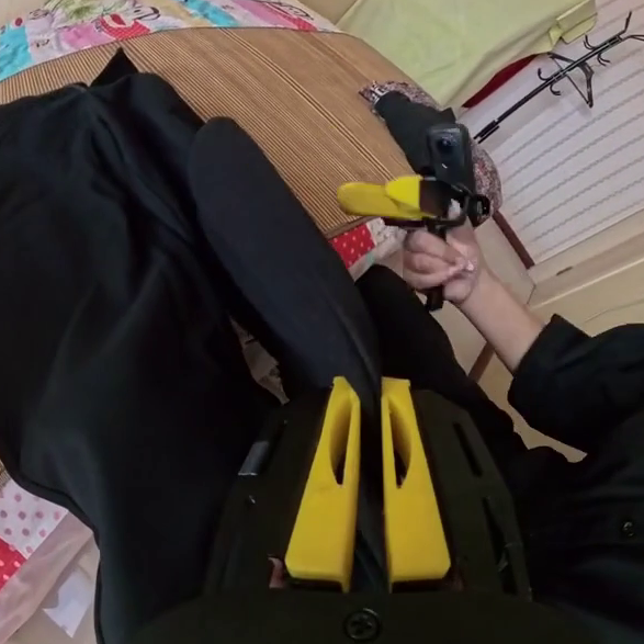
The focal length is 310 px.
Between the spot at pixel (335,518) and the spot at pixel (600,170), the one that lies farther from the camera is the spot at pixel (600,170).
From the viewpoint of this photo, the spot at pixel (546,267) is 2.07 meters away.
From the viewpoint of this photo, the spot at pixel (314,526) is 0.06 meters away.
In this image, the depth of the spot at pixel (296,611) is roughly 0.04 meters.
